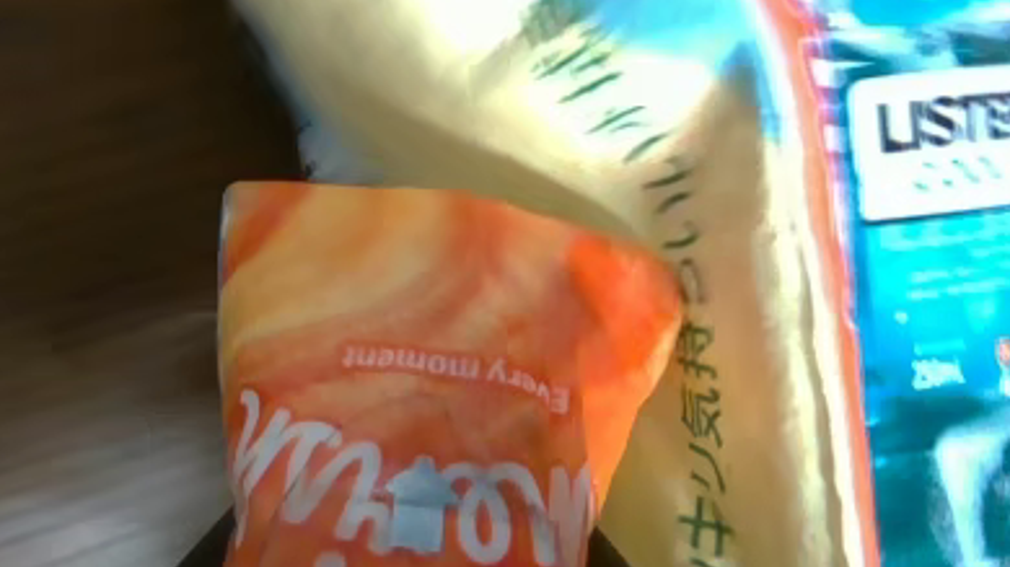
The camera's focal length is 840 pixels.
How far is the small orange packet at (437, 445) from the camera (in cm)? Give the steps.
True size ~ 3.9 cm
Edge pixels: (229, 445), (625, 445)
Size in pixels = 625 - 229 = 396 px
Depth = focal length * true size / size in pixels = 840 * 3.9 / 396 = 8.3 cm
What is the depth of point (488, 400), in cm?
7.5
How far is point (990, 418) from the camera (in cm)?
14.4
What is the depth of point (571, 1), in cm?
10.9
